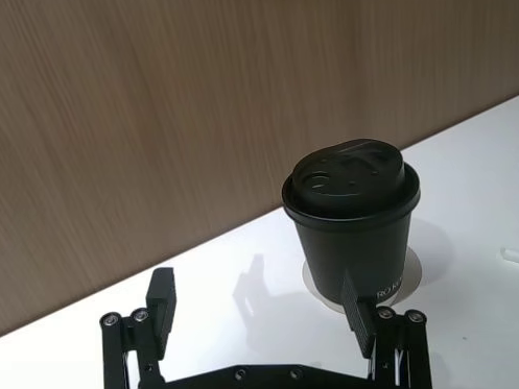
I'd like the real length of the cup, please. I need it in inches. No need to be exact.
4
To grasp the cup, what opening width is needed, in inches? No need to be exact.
3
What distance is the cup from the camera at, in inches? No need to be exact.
10
